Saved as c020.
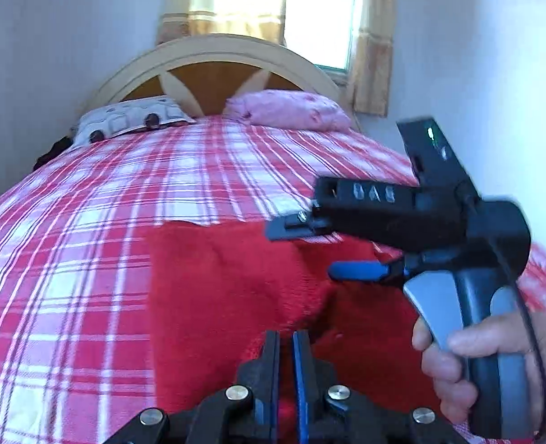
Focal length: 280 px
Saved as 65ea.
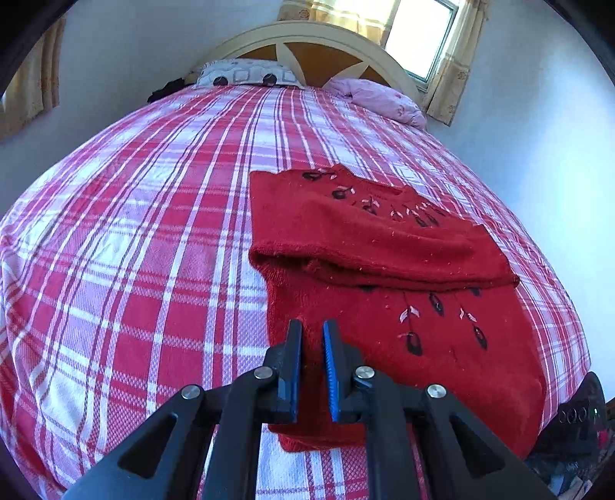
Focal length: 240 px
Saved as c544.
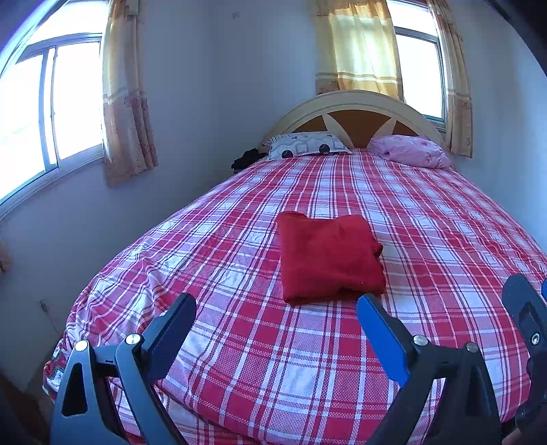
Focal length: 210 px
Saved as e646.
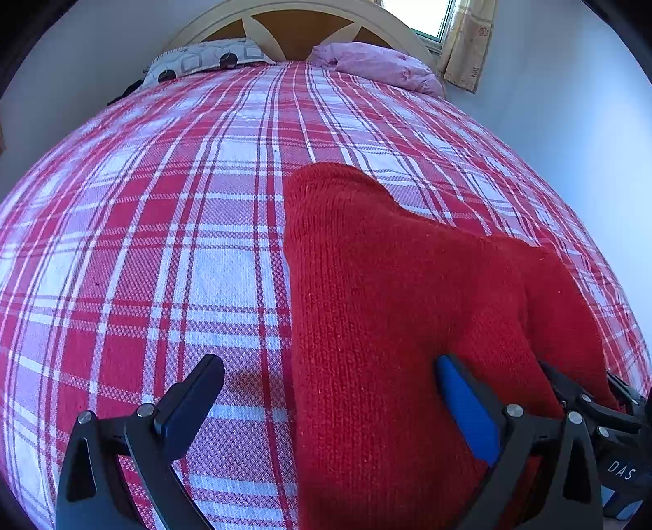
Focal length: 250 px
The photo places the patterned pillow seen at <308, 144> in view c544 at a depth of 1422 mm.
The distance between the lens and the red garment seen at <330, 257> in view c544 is 383 mm.
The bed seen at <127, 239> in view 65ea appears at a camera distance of 188 mm.
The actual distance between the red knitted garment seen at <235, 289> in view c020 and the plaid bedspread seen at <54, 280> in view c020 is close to 228 mm.
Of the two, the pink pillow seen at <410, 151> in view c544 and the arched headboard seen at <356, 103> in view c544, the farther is the arched headboard.
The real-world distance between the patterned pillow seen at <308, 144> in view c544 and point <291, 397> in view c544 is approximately 1514 mm.
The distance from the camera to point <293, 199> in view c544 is 732 mm.
